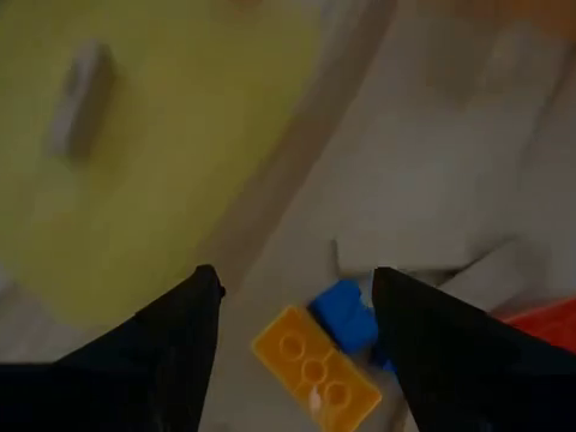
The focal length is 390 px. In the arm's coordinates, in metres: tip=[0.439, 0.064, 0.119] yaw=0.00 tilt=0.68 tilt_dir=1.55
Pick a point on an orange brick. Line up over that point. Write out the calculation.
Orange brick: at (317, 367)
Going straight down, the gripper lands at: (283, 317)
Gap right in the image ≈ 0.017 m
Gap up in the image ≈ -0.025 m
Image right, in the arm's axes = (cos(yaw), sin(yaw)) = (cos(0.00), sin(0.00)) = (1.000, 0.000)
Image up, in the arm's axes = (-sin(yaw), cos(yaw)) = (0.000, 1.000)
Move = gap right × image right + gap up × image up = 0.017 × (1.000, 0.000) + (-0.025) × (0.000, 1.000) = (0.017, -0.025) m
New position = tip + move = (0.439, 0.064) + (0.017, -0.025) = (0.456, 0.039) m
Length of the move = √(0.017² + (-0.025)²) = 0.030 m
Lined up already (within 0.02 m)? 0.030 ≥ 0.02, so no
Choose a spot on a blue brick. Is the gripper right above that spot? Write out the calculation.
Blue brick: at (346, 315)
Going straight down, the gripper lands at: (283, 317)
Gap right in the image ≈ 0.031 m
Gap up in the image ≈ 0.000 m
Image right, in the arm's axes = (cos(yaw), sin(yaw)) = (cos(0.00), sin(0.00)) = (1.000, 0.000)
Image up, in the arm's axes = (-sin(yaw), cos(yaw)) = (0.000, 1.000)
Move = gap right × image right + gap up × image up = 0.031 × (1.000, 0.000) + 0.000 × (0.000, 1.000) = (0.031, 0.000) m
New position = tip + move = (0.439, 0.064) + (0.031, 0.000) = (0.470, 0.064) m
Length of the move = √(0.031² + 0.000²) = 0.031 m
Lined up (within 0.02 m)? 0.031 ≥ 0.02, so no
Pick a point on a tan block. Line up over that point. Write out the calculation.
Tan block: at (76, 102)
Going straight down, the gripper lands at: (283, 317)
Gap right in the image ≈ -0.122 m
Gap up in the image ≈ 0.124 m
Image right, in the arm's axes = (cos(yaw), sin(yaw)) = (cos(0.00), sin(0.00)) = (1.000, 0.000)
Image up, in the arm's axes = (-sin(yaw), cos(yaw)) = (0.000, 1.000)
Move = gap right × image right + gap up × image up = -0.122 × (1.000, 0.000) + 0.124 × (0.000, 1.000) = (-0.122, 0.124) m
New position = tip + move = (0.439, 0.064) + (-0.122, 0.124) = (0.317, 0.188) m
Length of the move = √((-0.122)² + 0.124²) = 0.174 m
Lined up already (within 0.02 m)? 0.174 ≥ 0.02, so no
